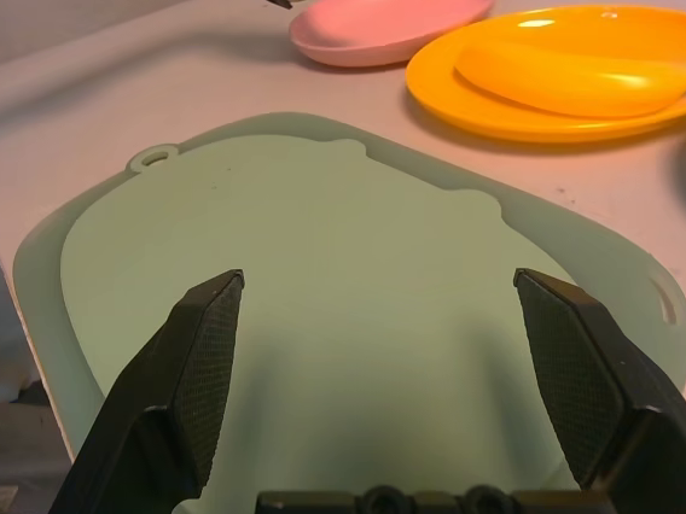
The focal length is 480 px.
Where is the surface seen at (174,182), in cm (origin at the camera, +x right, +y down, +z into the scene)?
(-10.6, -4.7, 29.8)

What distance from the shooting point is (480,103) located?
11.59 inches

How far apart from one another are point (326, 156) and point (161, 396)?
233 millimetres

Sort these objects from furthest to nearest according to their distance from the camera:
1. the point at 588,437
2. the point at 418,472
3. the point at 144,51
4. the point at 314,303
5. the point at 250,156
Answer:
1. the point at 144,51
2. the point at 250,156
3. the point at 314,303
4. the point at 418,472
5. the point at 588,437

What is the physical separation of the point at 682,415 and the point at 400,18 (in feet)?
1.46

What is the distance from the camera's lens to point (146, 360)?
87 mm

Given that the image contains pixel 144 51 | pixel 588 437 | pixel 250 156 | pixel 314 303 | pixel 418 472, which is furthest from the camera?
pixel 144 51

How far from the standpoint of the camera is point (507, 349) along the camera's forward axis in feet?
0.58

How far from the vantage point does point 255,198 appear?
0.27 m

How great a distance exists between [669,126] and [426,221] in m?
0.15

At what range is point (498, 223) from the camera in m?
0.23

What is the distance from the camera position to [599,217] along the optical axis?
21.9 centimetres

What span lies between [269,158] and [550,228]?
17.2 cm

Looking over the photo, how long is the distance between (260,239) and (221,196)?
0.05m

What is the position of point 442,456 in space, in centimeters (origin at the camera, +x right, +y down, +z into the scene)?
(3.2, 6.4, 15.3)

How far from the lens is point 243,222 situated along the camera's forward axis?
256 mm

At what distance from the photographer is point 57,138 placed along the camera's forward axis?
383mm

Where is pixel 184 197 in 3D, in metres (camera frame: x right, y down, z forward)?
(-0.095, -0.036, 0.283)

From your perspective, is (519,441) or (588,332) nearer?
(588,332)

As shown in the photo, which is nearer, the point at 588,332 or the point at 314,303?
the point at 588,332

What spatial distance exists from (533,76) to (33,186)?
330mm

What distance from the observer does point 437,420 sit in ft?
0.53

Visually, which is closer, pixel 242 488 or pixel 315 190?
pixel 242 488
